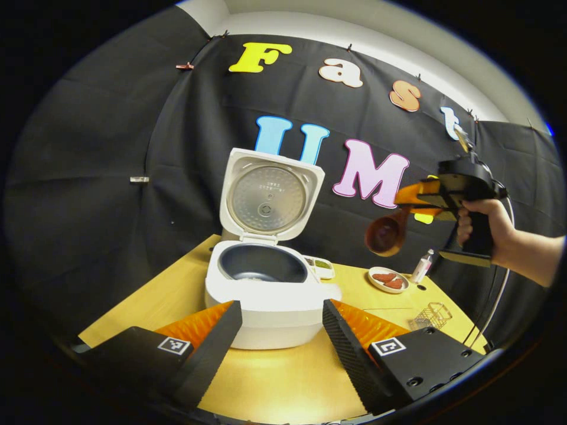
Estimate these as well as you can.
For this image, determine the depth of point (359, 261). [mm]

872 mm

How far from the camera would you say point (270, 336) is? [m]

0.246 m

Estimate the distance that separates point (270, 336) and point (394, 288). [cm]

59.6 cm

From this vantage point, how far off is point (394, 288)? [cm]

60.3 cm

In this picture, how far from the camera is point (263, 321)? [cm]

22.8 cm

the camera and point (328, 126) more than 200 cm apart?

no

